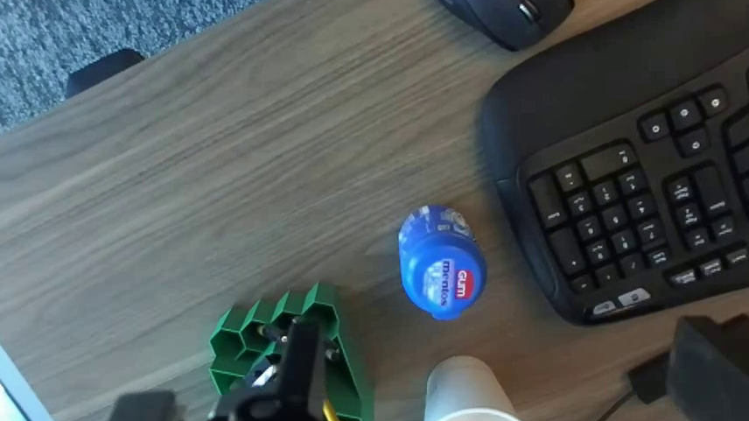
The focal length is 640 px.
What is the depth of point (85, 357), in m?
0.552
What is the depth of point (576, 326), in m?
0.500
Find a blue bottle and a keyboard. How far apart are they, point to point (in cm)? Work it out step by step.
Blue bottle: at (441, 255), depth ≈ 41.2 cm
Keyboard: at (713, 138), depth ≈ 44.6 cm
Gap in the image plane ≈ 20.9 cm
Depth gap = 44.6 - 41.2 = 3.4 cm
Distance = sqrt(gap in the image plane^2 + depth gap^2) = sqrt(20.9^2 + 3.4^2) = 21.2 cm
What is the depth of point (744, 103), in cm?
44.0
